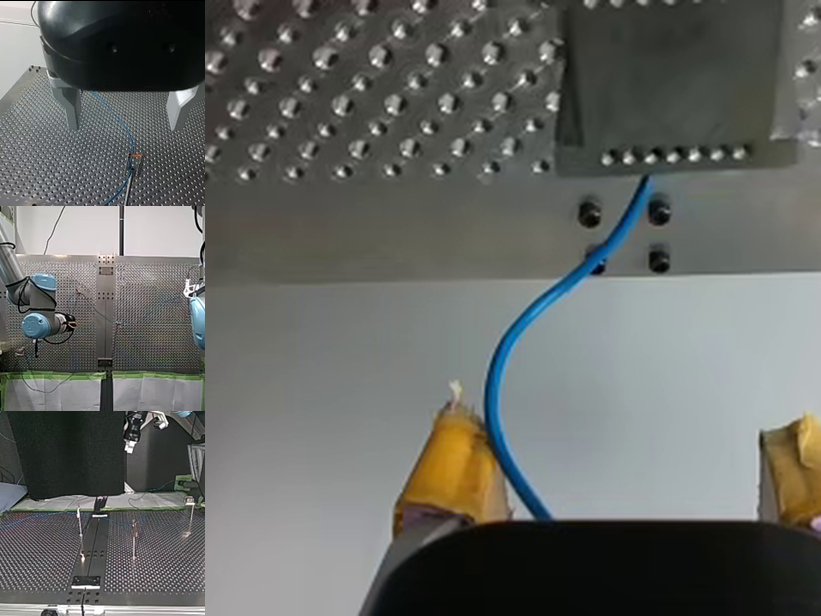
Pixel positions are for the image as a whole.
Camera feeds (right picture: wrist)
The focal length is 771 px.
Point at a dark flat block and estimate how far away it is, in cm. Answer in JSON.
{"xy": [670, 83], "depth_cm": 28.4}
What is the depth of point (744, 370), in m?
0.676
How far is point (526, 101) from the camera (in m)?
0.290
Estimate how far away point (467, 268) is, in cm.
36.3
